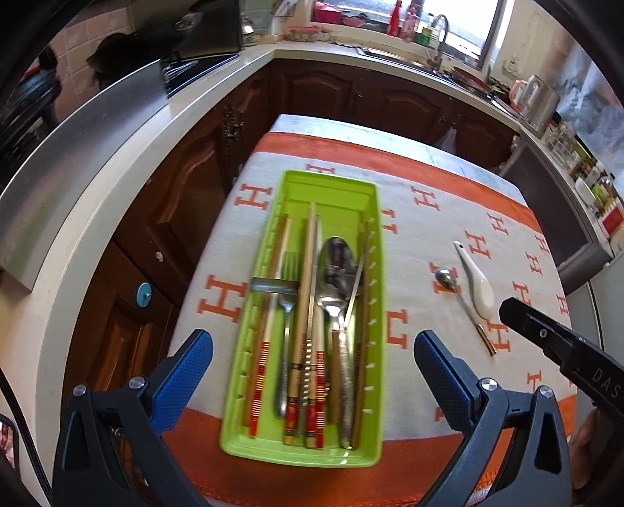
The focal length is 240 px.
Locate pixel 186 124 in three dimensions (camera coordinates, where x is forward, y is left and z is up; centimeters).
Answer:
(28.9, 19.2, 21.6)

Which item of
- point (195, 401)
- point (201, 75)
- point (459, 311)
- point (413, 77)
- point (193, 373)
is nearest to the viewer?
point (193, 373)

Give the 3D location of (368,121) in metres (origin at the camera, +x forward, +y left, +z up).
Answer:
(0.825, -0.233, 0.574)

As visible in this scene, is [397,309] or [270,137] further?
[270,137]

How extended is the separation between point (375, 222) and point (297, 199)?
11.2 centimetres

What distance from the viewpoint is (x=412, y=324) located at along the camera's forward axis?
244mm

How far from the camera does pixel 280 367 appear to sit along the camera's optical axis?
208 millimetres

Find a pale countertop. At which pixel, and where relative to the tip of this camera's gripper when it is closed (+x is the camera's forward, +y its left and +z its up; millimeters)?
(129,155), offset (77, 221, 167)

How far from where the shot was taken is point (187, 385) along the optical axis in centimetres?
8.0

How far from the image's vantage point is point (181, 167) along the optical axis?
1.152ft

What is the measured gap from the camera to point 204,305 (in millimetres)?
232

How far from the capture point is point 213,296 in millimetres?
238

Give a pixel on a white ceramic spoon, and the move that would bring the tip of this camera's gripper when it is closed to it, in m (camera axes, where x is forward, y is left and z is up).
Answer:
[477, 281], offset (0.134, -0.224, 0.012)

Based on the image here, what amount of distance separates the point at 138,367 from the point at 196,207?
325 millimetres

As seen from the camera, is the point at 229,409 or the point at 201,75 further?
the point at 201,75

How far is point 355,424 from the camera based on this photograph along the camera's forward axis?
0.579ft

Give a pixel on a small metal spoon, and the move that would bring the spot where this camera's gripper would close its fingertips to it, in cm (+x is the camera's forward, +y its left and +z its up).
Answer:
[448, 279], offset (14.2, -17.7, 1.5)

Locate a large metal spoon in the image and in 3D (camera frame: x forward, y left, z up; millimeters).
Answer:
(336, 268), at (235, -25, -4)

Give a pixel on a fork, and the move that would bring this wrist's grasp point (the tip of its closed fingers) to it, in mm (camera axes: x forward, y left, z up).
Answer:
(286,304), offset (106, 23, -6)

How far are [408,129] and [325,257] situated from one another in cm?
89.7

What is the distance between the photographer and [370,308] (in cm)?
22.7

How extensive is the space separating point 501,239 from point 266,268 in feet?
1.35

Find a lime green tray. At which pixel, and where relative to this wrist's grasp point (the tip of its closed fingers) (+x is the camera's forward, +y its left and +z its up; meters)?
[343, 187], offset (0.163, -0.043, 0.133)
